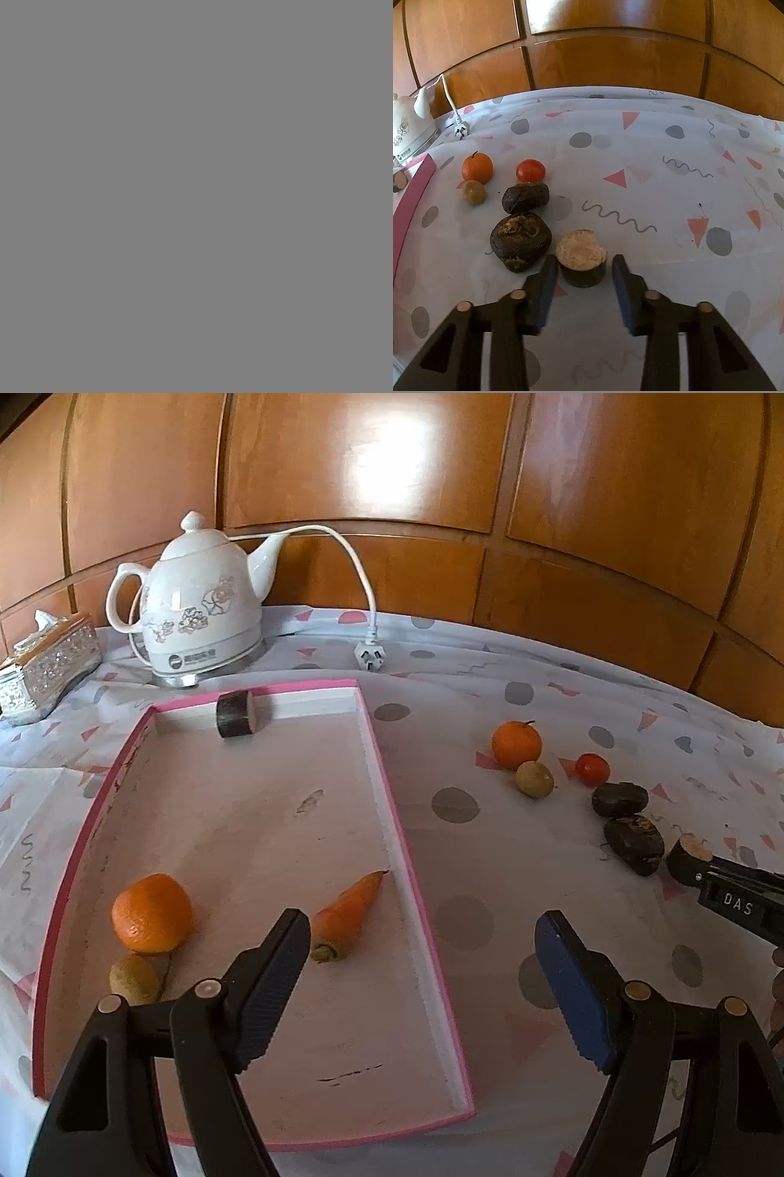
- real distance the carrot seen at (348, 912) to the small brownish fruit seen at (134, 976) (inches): 4.1
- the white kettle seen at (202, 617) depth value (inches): 12.3
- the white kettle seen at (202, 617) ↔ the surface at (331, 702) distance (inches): 7.1
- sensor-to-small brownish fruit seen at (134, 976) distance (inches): 4.4
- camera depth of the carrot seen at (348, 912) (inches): 6.0
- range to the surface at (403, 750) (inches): 10.6
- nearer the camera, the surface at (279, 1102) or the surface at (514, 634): surface at (279, 1102)
